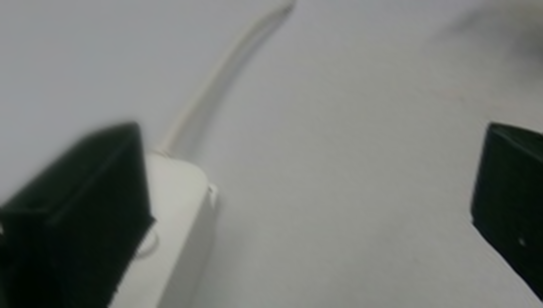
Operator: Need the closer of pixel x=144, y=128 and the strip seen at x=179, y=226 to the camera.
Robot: the strip seen at x=179, y=226
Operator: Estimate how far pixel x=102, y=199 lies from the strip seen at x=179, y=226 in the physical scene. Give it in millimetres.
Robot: about 80 millimeters
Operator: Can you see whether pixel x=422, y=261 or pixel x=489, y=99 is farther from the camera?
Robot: pixel x=489, y=99
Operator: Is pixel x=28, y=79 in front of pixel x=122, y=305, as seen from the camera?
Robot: no
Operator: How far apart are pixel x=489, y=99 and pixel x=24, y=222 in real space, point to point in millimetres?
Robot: about 306 millimeters
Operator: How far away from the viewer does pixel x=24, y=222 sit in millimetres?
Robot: about 67 millimeters
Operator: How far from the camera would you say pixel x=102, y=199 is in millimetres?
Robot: about 82 millimeters
